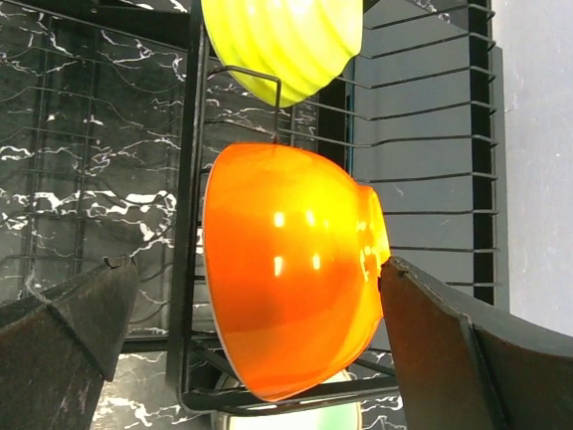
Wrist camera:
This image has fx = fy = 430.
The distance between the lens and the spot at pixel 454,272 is 21.8 inches.
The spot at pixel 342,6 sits 8.0 inches from the camera.
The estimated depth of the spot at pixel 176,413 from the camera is 15.9 inches.
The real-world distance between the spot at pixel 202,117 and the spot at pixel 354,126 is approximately 13.2 inches.
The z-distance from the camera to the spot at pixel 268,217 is 6.2 inches.
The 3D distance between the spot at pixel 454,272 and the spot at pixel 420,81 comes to 9.8 inches.
